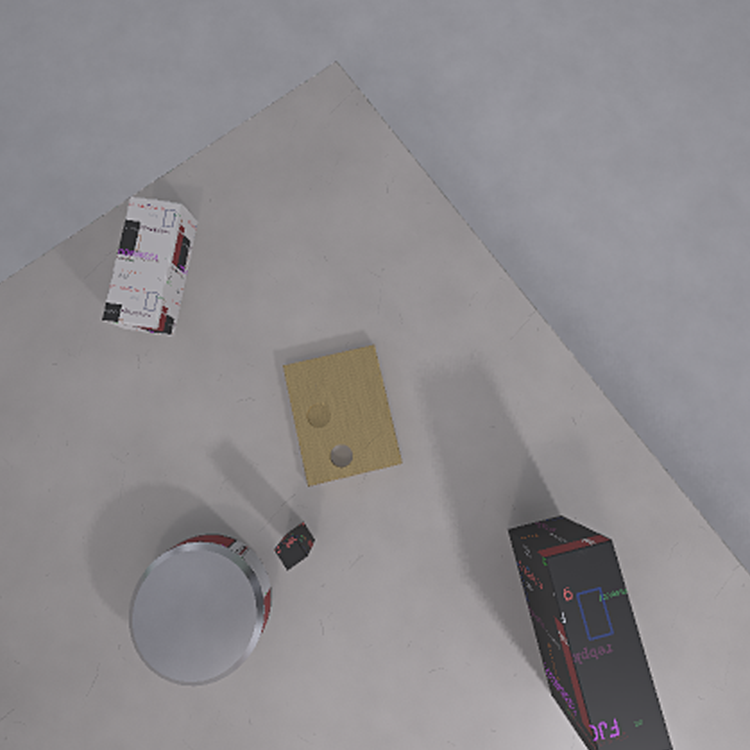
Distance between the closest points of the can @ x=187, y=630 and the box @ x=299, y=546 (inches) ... 1
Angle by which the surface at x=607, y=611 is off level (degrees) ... 0
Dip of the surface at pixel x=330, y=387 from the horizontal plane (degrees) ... 0
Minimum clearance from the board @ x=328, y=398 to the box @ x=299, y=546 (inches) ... 1
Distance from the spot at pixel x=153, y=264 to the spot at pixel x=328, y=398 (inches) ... 6
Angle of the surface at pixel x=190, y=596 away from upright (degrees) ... 90
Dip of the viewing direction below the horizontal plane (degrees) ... 85
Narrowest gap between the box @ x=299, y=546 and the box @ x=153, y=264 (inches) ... 6
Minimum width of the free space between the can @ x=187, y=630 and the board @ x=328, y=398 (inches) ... 2
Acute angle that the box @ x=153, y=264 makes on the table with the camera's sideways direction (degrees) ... 82
